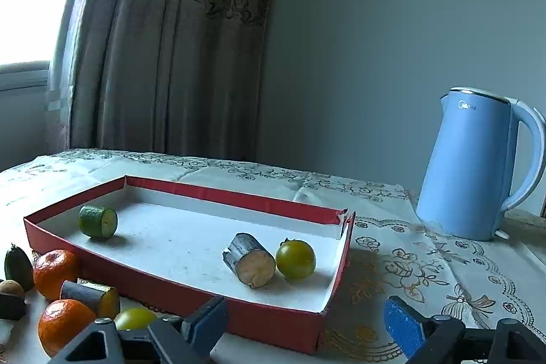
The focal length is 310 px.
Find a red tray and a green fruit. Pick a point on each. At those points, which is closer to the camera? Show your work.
Red tray: at (268, 320), depth ≈ 18.6 cm
Green fruit: at (296, 260), depth ≈ 26.1 cm
Compare the depths: 18.6 < 26.1
Closer to the camera: red tray
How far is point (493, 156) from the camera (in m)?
0.401
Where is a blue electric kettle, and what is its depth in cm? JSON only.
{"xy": [474, 170], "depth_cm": 41.8}
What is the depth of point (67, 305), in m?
0.135
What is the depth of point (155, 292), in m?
0.198
